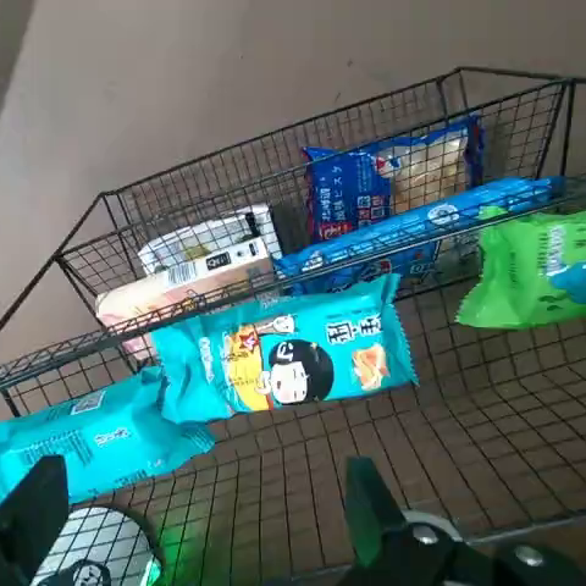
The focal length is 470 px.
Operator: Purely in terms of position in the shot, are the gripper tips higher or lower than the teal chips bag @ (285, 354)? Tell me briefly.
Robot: The gripper tips are lower in the shot.
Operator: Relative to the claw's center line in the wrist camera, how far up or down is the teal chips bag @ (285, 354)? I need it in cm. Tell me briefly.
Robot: 2.0 cm up in the tool frame.
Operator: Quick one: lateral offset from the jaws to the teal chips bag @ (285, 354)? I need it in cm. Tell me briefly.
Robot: 3.1 cm to the right, more or less.
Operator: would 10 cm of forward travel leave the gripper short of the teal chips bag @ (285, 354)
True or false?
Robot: False.
